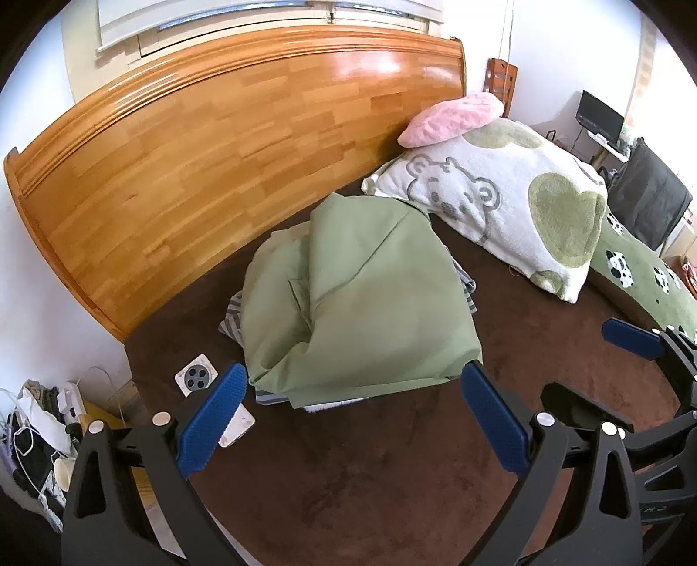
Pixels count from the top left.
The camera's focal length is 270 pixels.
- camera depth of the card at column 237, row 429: 35.4 centimeters
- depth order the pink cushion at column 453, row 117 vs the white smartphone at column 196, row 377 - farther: the pink cushion
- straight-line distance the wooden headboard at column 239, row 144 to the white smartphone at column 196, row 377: 44.7 centimeters
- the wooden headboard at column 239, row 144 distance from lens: 44.4 centimeters
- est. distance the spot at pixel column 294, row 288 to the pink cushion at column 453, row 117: 57.9 centimeters
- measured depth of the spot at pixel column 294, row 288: 32.2 centimeters
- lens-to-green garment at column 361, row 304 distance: 27.8 centimeters
